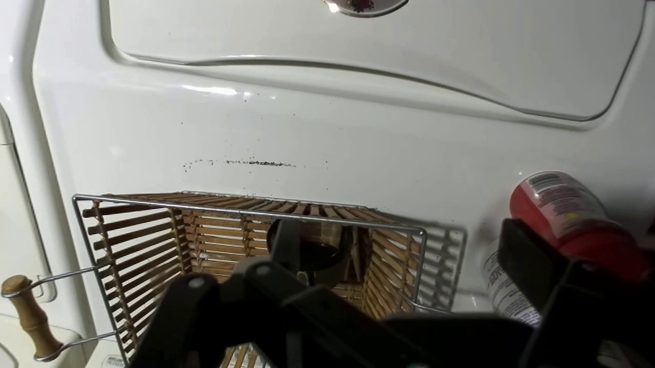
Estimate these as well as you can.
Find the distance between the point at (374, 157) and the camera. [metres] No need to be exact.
Somewhere near 0.43 metres.
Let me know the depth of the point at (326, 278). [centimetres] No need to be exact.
Depth: 40 centimetres.
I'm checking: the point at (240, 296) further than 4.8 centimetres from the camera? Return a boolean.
true
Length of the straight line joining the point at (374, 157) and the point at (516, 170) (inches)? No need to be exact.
Around 6 inches.
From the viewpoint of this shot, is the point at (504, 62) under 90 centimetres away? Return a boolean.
true
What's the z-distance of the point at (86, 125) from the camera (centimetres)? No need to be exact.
Somewhere near 45 centimetres.
